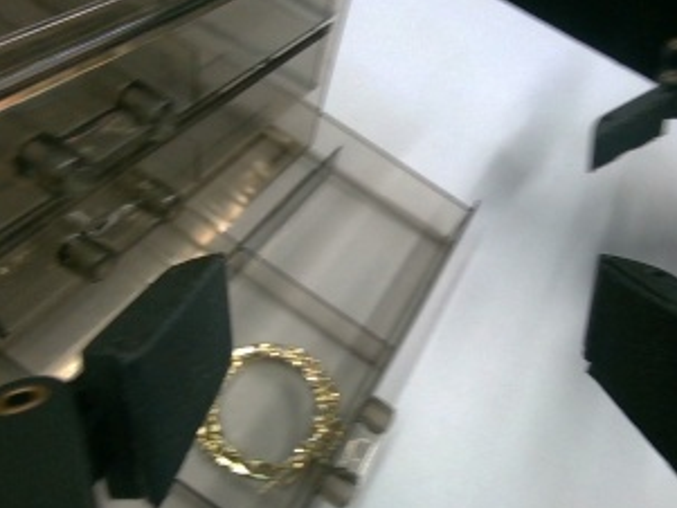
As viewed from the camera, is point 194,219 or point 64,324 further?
point 194,219

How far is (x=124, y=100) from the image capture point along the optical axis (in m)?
0.112

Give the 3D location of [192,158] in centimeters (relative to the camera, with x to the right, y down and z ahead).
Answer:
(-4.5, -3.0, 15.5)

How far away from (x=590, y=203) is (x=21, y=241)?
273mm

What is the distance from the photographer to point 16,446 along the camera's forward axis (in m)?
0.055

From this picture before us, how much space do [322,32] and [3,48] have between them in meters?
0.120

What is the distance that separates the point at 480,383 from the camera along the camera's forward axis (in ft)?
0.639

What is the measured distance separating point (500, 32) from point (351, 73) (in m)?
0.149

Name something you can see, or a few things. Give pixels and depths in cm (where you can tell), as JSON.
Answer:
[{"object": "cabinet", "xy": [59, 118], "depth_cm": 10.1}, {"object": "gold bracelet", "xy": [273, 412]}]

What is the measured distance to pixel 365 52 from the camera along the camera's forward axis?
11.90 inches

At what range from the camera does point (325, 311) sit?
19.6 cm

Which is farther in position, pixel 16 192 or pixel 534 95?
pixel 534 95

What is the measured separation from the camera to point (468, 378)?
0.194 metres

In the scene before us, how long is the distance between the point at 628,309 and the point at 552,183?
0.710 ft

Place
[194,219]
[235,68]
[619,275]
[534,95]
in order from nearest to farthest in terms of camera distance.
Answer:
[619,275] < [235,68] < [194,219] < [534,95]

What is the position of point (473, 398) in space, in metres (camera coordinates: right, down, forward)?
(0.054, 0.057, 0.190)

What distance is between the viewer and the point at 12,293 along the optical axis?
0.119 metres

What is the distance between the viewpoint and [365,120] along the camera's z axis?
0.268 meters
